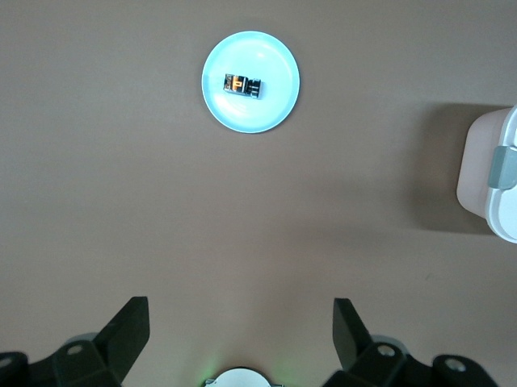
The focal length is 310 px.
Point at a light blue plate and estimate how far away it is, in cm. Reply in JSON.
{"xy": [252, 54], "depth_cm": 59.0}
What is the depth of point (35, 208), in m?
0.67
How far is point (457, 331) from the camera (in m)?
0.69
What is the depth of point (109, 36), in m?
0.60
